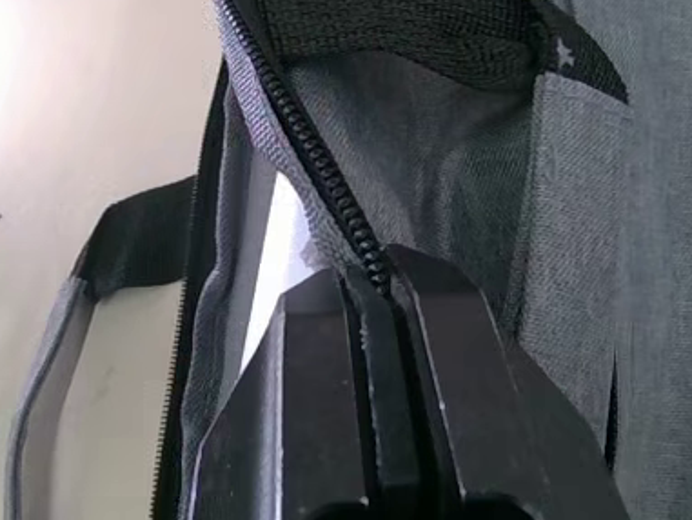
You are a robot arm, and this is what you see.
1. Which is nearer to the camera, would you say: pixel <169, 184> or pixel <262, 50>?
pixel <262, 50>
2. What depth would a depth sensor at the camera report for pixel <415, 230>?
approx. 11.8 cm
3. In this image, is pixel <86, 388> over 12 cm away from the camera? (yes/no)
yes
